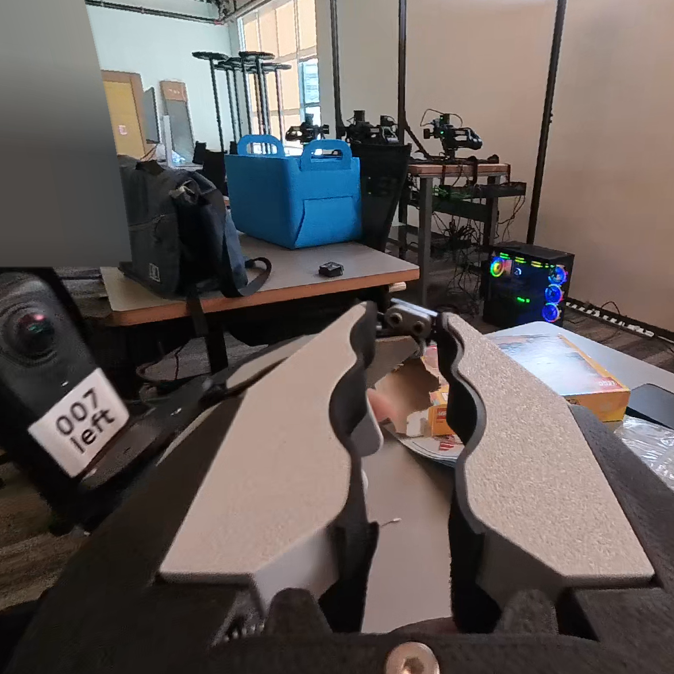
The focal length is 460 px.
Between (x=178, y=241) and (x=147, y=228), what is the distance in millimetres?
114

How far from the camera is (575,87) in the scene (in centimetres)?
281.2

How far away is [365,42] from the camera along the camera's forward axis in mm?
4624

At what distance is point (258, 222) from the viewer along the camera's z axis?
1.62 m

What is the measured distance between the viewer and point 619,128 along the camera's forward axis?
8.533 feet

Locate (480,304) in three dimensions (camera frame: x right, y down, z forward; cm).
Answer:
(102.6, -20.8, 309.7)

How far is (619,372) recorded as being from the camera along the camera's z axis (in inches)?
26.44

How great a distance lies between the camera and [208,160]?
10.590 feet

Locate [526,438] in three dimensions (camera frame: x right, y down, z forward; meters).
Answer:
(0.036, 0.020, 0.081)

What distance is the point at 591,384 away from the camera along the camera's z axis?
546 mm

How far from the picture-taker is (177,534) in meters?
0.07

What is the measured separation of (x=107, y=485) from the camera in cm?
19.0

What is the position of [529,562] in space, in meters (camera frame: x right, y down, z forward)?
(0.028, 0.032, 0.061)

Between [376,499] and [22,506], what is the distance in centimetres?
158.8
